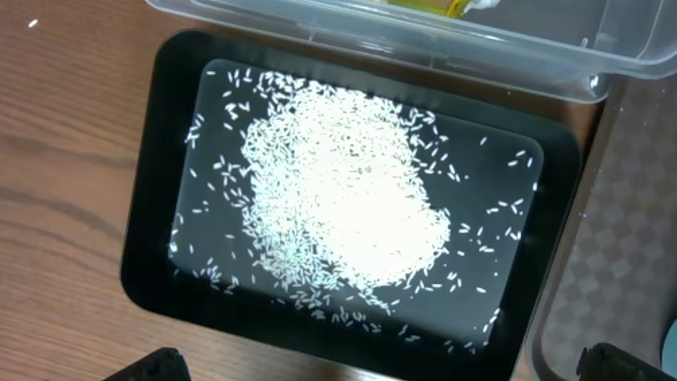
> How long is the black tray @ (471, 373), as best you can tell?
A: 0.13 m
B: 0.28 m
C: 1.29 m
D: 0.60 m
B
> how wide is the black tray @ (471, 373), more than 0.1 m?
A: Yes
B: No
A
